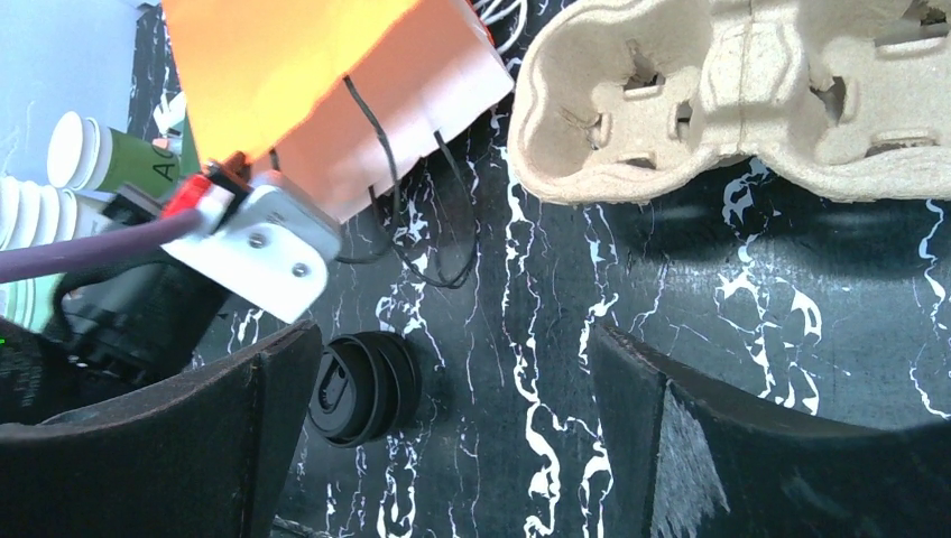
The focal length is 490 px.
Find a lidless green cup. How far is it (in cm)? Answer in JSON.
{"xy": [100, 159], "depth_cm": 55.5}
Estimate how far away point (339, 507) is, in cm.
43.8
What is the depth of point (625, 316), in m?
0.319
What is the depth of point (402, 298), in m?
0.424
